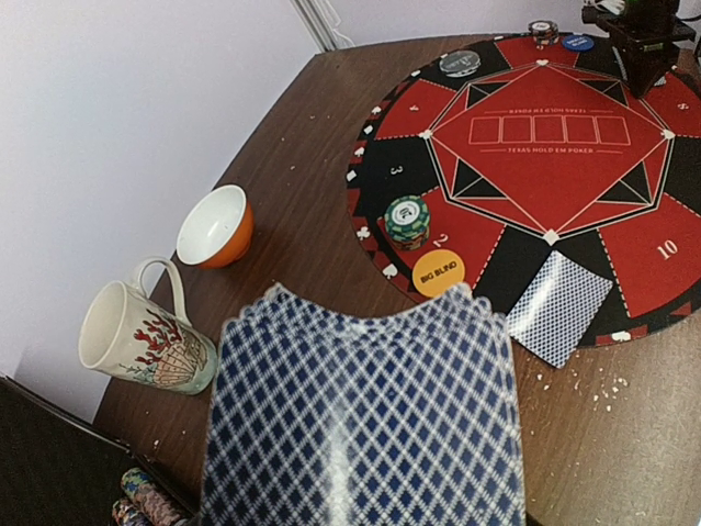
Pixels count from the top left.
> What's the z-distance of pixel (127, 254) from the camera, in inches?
19.5 inches
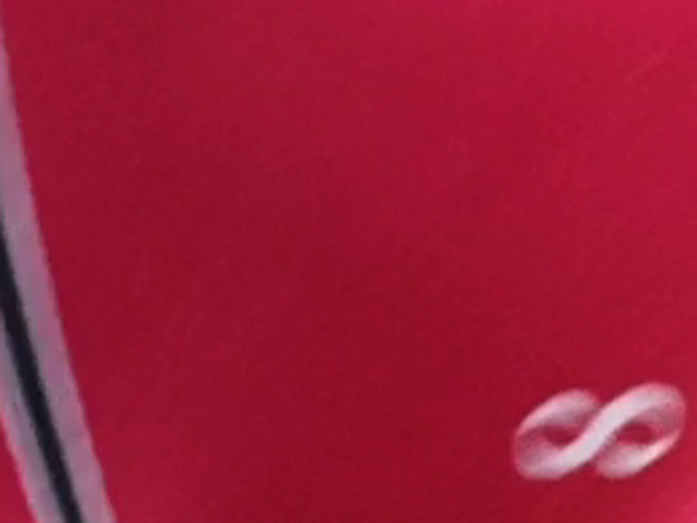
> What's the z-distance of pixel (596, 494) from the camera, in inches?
3.1 inches
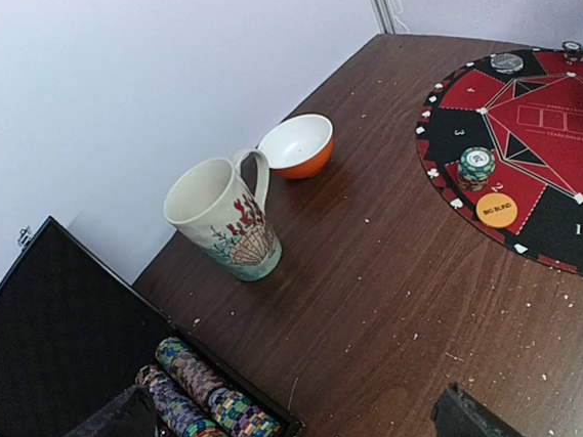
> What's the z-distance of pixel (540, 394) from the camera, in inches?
8.4 inches
